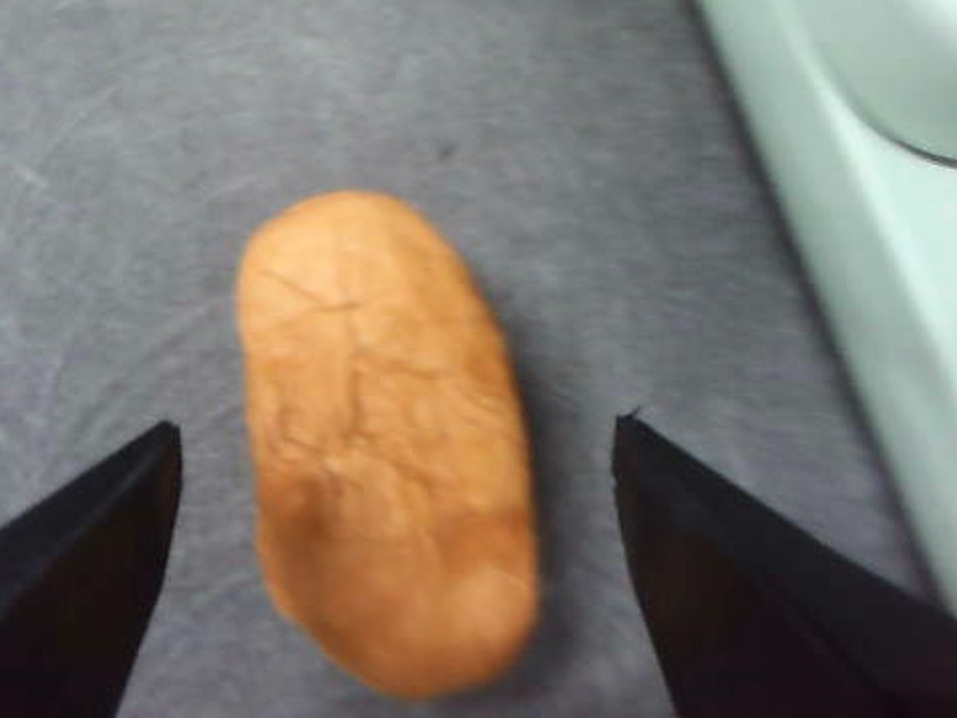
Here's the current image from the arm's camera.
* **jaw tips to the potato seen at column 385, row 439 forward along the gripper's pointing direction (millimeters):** 21
